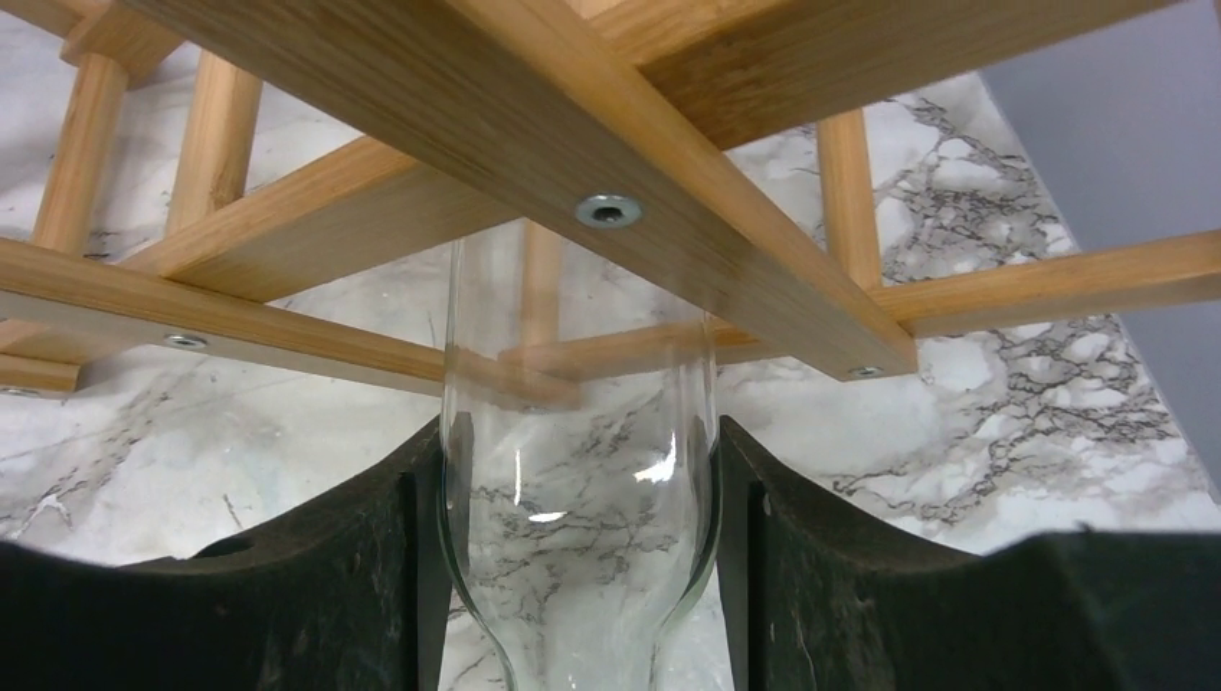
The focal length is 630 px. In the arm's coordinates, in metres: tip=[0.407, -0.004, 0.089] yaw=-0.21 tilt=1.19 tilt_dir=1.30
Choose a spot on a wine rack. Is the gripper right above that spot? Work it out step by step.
Wine rack: at (677, 189)
Going straight down, the gripper lands at: (592, 428)
Gap right in the image ≈ 0.000 m
Gap up in the image ≈ 0.010 m
Image right, in the arm's axes = (cos(yaw), sin(yaw)) = (cos(-0.21), sin(-0.21)) = (0.978, -0.208)
Image up, in the arm's axes = (-sin(yaw), cos(yaw)) = (0.208, 0.978)
Move = gap right * image right + gap up * image up = 0.000 * (0.978, -0.208) + 0.010 * (0.208, 0.978) = (0.002, 0.010) m
Goal = tip + move = (0.407, -0.004) + (0.002, 0.010) = (0.409, 0.006) m
Length of the move = sqrt(0.002^2 + 0.010^2) = 0.010 m
Lined up (within 0.02 m)? 0.010 < 0.02, so yes
